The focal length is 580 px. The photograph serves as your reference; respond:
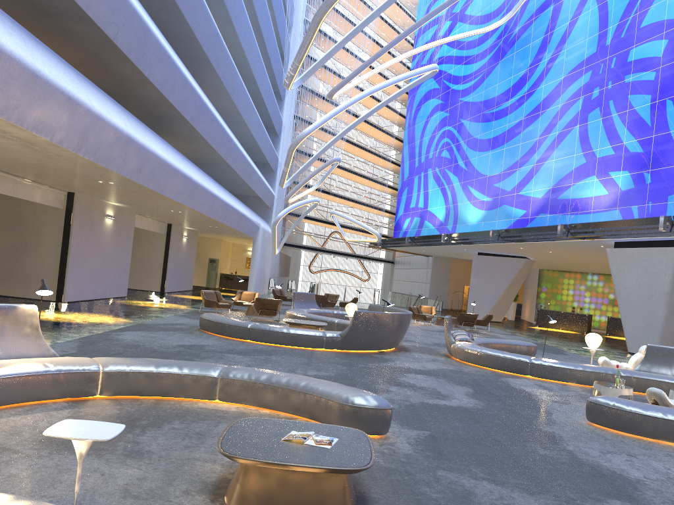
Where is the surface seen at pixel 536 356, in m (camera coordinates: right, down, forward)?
(5.88, 2.46, 17.17)

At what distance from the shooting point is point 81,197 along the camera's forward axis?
60.6ft

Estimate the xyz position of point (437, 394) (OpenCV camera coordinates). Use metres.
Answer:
(1.59, 1.95, 9.27)

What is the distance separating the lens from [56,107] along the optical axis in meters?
9.43

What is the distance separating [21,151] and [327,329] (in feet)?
31.1

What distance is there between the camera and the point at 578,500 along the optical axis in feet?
16.5

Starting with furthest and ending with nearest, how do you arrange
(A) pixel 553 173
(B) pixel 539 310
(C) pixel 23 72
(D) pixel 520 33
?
1. (B) pixel 539 310
2. (D) pixel 520 33
3. (A) pixel 553 173
4. (C) pixel 23 72

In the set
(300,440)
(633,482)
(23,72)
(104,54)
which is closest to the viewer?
(300,440)

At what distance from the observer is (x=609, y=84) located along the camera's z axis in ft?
78.2

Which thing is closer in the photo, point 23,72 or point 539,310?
point 23,72

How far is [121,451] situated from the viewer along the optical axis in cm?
503

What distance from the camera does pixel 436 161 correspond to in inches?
1509

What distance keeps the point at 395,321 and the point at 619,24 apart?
58.7ft

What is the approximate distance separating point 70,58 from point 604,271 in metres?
31.6

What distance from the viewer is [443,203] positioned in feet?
121

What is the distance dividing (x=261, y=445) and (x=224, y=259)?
39.7 metres

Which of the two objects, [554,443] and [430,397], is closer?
[554,443]

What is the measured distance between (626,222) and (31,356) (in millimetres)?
19163

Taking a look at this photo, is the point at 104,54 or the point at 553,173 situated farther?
the point at 553,173

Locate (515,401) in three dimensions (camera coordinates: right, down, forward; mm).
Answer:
(2888, 2087, 9427)

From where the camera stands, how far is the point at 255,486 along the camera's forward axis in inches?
163

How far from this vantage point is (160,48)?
1385cm

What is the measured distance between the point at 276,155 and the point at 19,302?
24049mm
